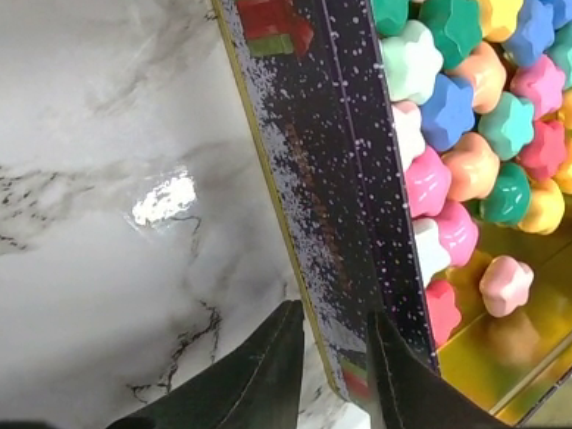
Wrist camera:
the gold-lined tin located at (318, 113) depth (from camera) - 13.2 cm
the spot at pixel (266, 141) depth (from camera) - 15.9 cm
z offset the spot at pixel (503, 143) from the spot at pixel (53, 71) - 6.2 cm
